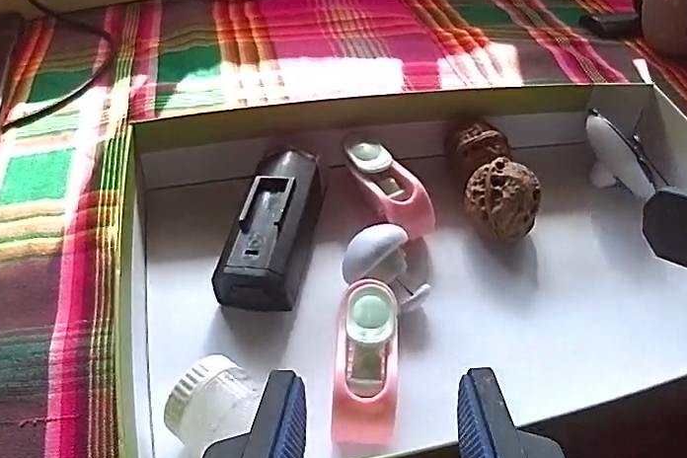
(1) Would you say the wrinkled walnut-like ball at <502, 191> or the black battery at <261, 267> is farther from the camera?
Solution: The wrinkled walnut-like ball, I'd say.
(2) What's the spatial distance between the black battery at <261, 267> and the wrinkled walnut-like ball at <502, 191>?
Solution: Around 0.093 m.
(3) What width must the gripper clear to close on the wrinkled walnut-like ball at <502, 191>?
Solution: The wrinkled walnut-like ball at <502, 191>: about 0.029 m.
